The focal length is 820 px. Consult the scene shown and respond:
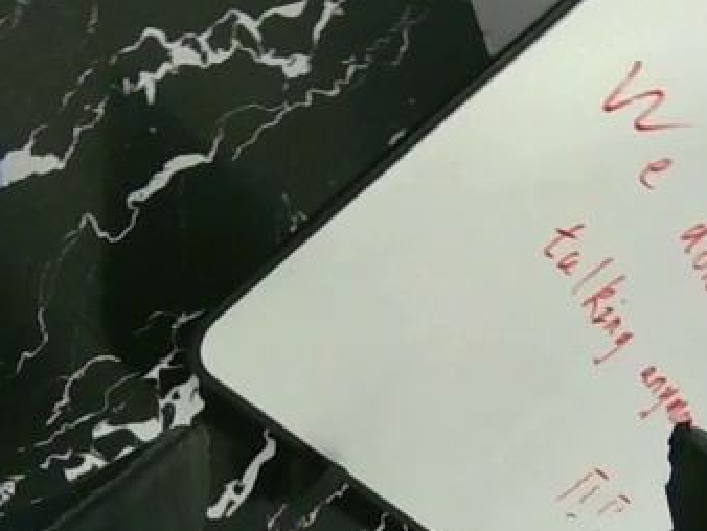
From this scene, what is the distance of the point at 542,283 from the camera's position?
0.41 metres

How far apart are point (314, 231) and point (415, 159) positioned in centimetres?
5.1

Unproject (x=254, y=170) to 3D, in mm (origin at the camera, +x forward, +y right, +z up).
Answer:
(422, -49, 47)

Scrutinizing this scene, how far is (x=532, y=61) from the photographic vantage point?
343 mm

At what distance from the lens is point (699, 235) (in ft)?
1.42

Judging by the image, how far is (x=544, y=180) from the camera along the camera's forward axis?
376 millimetres

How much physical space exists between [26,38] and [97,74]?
0.03 meters

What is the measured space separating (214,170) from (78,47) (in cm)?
8.0

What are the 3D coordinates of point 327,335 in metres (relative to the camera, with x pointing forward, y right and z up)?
(0.376, -0.011, -0.032)

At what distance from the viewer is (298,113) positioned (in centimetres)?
44.7

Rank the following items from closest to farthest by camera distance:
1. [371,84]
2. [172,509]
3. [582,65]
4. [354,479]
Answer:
[172,509], [582,65], [354,479], [371,84]

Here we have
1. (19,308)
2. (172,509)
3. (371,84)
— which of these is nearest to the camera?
(172,509)

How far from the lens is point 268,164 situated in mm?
430

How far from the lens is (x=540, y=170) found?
372mm

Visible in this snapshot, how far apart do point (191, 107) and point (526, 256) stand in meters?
0.17

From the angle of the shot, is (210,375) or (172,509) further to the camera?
(210,375)

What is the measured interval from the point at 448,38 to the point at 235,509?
334 mm

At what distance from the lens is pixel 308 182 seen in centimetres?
45.0

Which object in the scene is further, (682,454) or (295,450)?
(295,450)

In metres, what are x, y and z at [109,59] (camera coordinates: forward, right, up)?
(0.365, -0.101, 0.086)

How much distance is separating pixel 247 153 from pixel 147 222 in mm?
69

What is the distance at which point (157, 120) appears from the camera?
0.38 m

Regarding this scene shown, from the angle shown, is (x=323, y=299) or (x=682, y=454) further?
(x=323, y=299)
